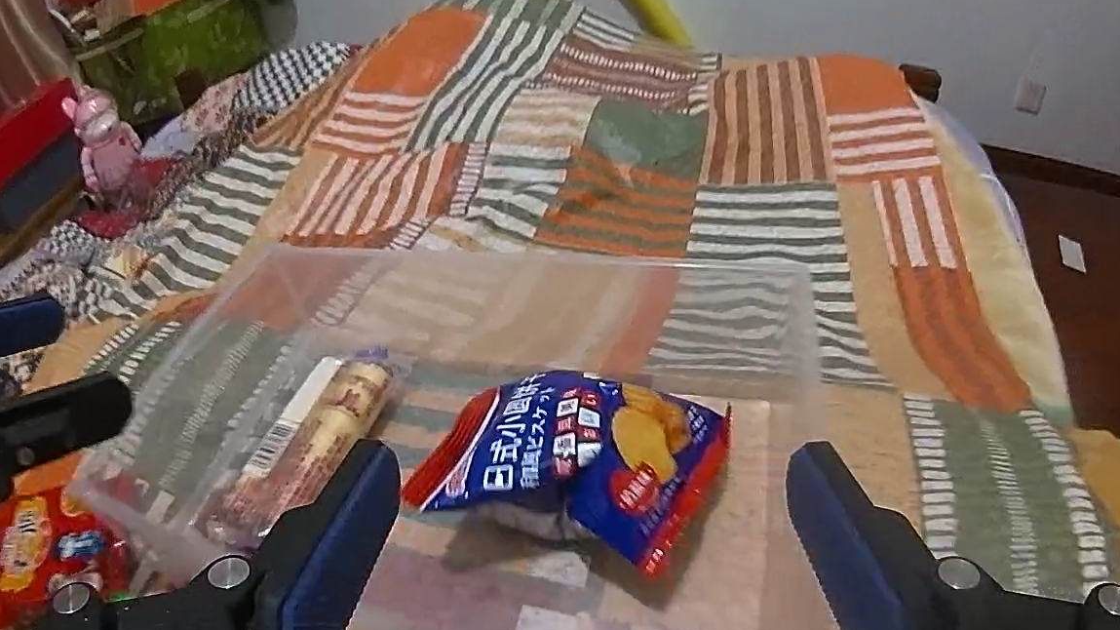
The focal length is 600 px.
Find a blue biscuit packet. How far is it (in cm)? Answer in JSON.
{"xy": [620, 460], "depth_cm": 18.9}
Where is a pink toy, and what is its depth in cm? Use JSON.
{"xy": [111, 147], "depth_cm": 80.0}
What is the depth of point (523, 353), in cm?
27.1
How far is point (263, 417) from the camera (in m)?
0.269
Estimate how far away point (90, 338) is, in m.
0.369
